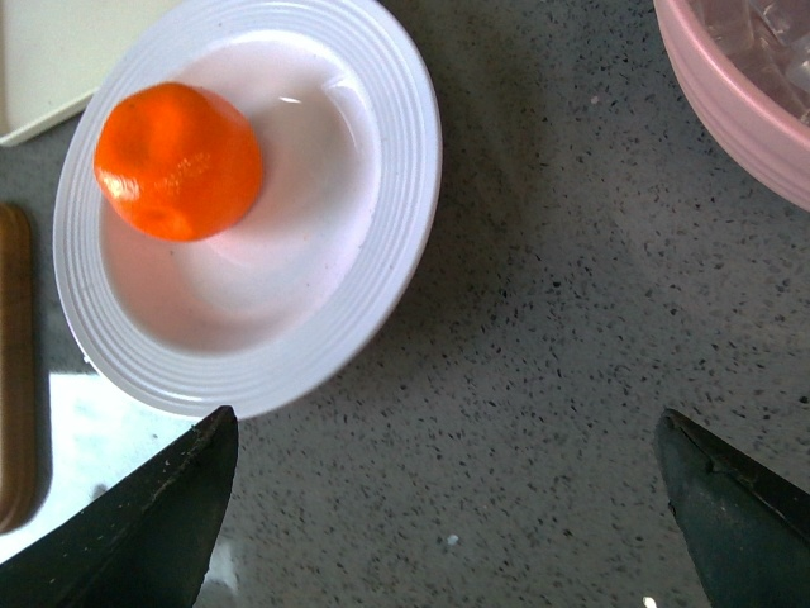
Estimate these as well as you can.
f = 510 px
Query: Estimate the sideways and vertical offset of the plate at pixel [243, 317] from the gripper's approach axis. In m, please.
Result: 0.089 to the left, then 0.058 down
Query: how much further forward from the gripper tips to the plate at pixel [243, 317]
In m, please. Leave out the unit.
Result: 0.139
